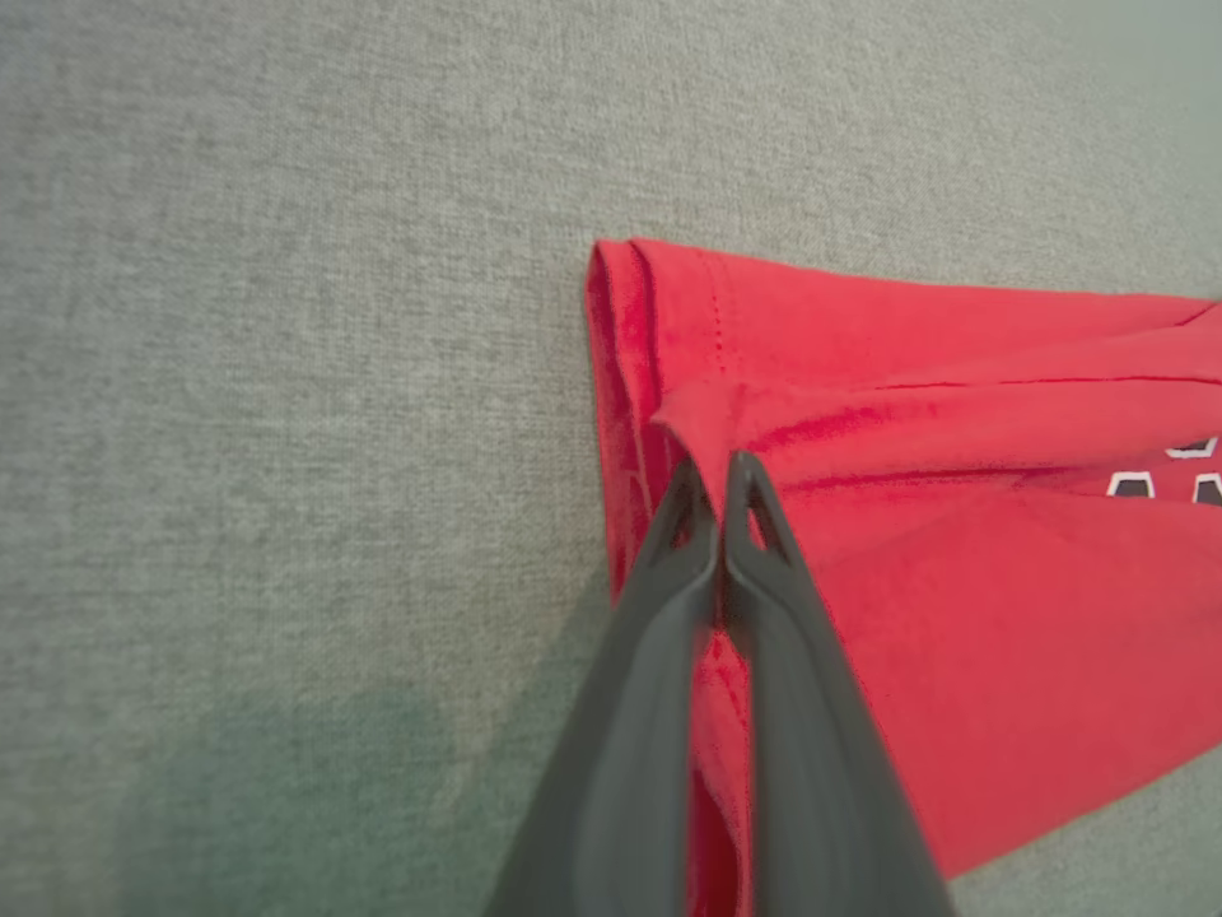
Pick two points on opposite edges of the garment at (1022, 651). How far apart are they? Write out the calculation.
Real span ~ 15.3 cm
Opposite edges: (1011, 848), (1044, 292)
Span in pixels = sqrt((1044 - 1011)**2 + (848 - 292)**2) = 557 px
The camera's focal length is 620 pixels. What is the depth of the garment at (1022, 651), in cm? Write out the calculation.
Depth = focal length * real span / span in pixels = 620 * 15.3 / 557 = 17.0 cm
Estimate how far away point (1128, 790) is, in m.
0.164
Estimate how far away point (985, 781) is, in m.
0.141
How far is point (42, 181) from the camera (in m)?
0.091
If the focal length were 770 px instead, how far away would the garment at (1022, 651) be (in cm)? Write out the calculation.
Depth = focal length * real span / span in pixels = 770 * 15.3 / 557 = 21.2 cm
